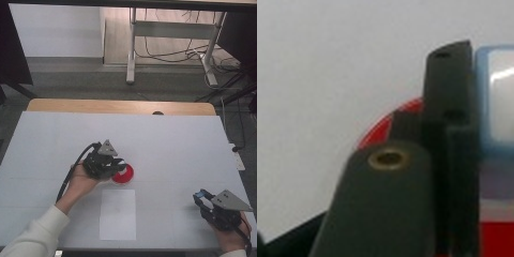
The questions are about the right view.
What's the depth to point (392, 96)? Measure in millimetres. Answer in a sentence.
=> Point (392, 96) lies at roughly 192 mm from the camera.
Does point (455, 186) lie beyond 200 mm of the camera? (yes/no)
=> No
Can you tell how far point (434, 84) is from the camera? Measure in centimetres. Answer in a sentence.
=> In this image, the depth of point (434, 84) is roughly 10.0 cm.
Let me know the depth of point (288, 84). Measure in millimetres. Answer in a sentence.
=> In camera coordinates, point (288, 84) has a depth of 200 mm.
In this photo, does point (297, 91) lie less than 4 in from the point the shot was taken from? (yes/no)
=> No
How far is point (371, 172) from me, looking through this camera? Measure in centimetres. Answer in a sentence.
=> The camera sees point (371, 172) at a depth of 7.8 cm.
